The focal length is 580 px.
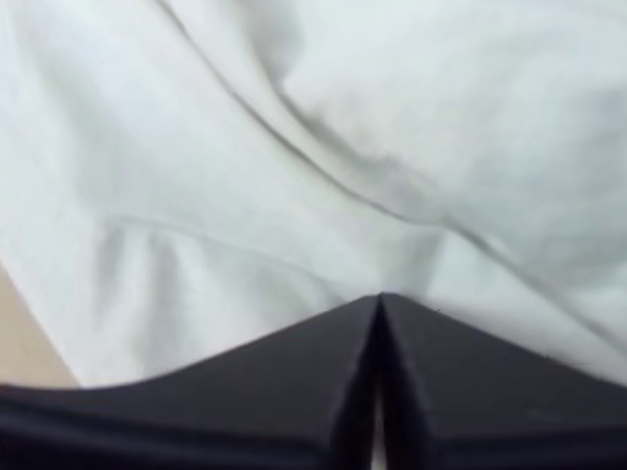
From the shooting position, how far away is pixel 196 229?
140 mm

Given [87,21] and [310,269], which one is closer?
[310,269]

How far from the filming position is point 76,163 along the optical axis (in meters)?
0.153

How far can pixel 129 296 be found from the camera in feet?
0.487

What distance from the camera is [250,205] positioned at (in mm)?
134

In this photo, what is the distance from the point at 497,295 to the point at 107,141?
0.352 ft

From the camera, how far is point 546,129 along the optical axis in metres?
0.103

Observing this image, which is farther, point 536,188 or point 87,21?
point 87,21

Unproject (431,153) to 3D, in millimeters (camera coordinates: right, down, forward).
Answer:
(24, -16, 113)

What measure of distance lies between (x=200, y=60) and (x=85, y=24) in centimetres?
4.5

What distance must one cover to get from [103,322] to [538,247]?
11.2cm

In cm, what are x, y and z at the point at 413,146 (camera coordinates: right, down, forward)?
(2.0, -1.8, 11.5)

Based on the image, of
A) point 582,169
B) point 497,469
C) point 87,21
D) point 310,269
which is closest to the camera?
point 497,469

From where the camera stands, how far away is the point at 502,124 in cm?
10.7

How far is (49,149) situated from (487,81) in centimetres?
12.2

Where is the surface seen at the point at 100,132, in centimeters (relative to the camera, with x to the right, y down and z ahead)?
(-5.9, -2.6, 15.1)

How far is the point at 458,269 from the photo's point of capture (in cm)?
11.5

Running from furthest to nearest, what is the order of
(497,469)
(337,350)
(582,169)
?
(582,169), (337,350), (497,469)

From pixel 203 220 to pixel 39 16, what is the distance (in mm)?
90

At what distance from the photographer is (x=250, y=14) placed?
0.135 m

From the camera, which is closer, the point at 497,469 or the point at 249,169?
the point at 497,469

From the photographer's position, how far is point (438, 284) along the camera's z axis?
11.6cm
